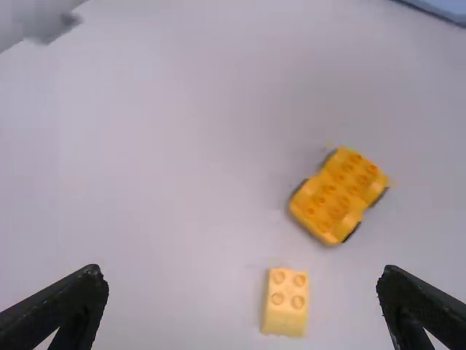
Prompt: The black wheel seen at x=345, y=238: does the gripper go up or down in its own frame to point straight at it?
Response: Down

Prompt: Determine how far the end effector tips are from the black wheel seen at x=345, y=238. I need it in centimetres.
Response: 18.6 cm

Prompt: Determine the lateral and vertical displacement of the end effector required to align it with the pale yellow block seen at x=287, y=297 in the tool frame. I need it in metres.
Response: Right by 0.037 m; down by 0.107 m

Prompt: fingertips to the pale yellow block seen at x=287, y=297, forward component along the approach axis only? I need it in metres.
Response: 0.086 m

